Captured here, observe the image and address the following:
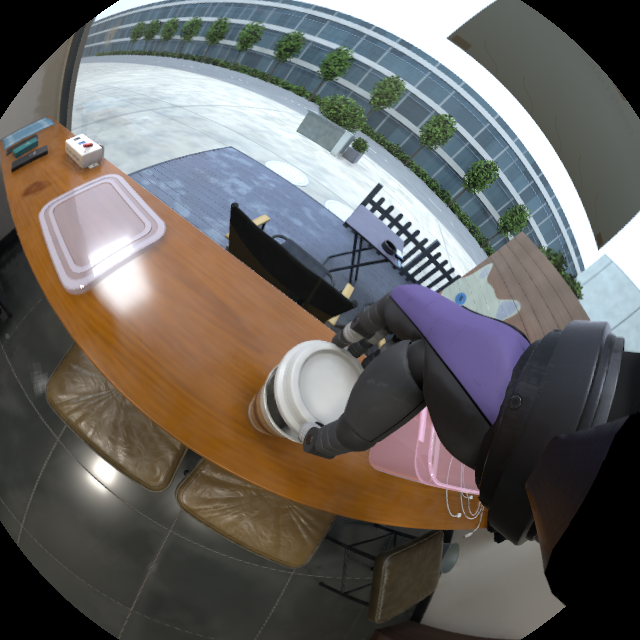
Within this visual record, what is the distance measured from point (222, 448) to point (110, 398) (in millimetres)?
398

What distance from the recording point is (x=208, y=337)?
0.293m

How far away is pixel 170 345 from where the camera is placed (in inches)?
10.10

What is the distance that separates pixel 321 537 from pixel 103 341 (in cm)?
69.8

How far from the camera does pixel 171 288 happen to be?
0.955 feet

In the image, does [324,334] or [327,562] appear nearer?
[324,334]

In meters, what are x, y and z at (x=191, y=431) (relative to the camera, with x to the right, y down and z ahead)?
(-0.155, 0.135, 0.222)

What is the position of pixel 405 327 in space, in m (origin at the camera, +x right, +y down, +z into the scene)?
(0.037, 0.003, 0.095)

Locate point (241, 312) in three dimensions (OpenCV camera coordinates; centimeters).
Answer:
(-12.2, -1.2, 34.1)

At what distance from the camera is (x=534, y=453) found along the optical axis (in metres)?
0.023

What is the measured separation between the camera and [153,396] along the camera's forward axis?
21.5cm

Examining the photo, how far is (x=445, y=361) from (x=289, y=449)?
0.283 meters

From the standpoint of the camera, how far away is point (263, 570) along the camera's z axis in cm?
55.0

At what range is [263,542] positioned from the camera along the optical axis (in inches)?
14.42

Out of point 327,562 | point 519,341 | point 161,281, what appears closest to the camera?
point 519,341

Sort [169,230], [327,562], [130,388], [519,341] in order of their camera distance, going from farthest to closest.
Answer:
[327,562], [169,230], [130,388], [519,341]

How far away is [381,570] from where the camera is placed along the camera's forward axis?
433mm

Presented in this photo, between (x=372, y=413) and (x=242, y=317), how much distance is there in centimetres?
29.4

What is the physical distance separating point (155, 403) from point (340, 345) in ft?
0.760

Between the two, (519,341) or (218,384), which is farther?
(218,384)

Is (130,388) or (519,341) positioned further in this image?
(130,388)

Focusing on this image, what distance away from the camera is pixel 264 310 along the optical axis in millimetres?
366

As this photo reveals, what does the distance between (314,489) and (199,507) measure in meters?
0.346
